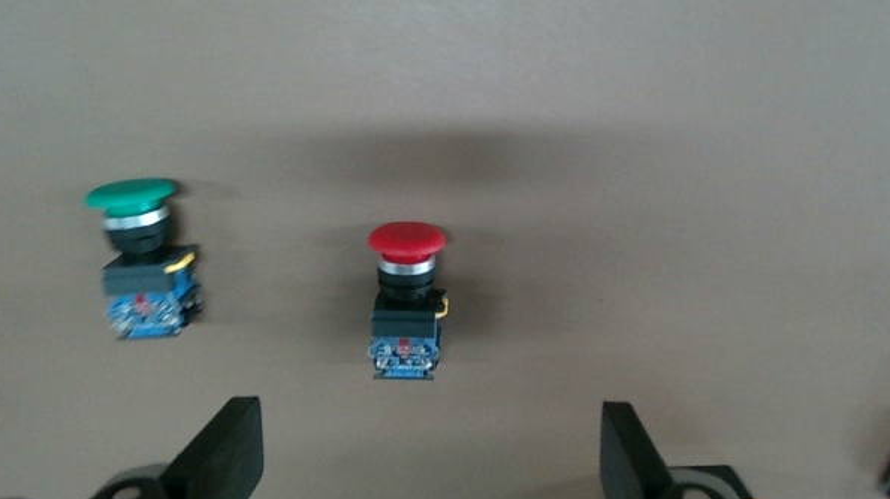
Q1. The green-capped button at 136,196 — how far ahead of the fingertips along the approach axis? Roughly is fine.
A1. 5 inches

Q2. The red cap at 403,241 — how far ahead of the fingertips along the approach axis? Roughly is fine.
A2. 5 inches

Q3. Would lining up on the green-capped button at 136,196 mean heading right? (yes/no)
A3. no

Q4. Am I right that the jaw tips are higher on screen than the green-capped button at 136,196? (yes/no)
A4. no

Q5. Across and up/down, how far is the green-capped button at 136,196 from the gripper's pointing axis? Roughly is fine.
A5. 6 inches to the left and 2 inches up

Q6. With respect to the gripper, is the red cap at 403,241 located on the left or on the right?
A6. left

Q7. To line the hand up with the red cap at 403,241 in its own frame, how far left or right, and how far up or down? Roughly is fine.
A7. 1 inch to the left and 1 inch up

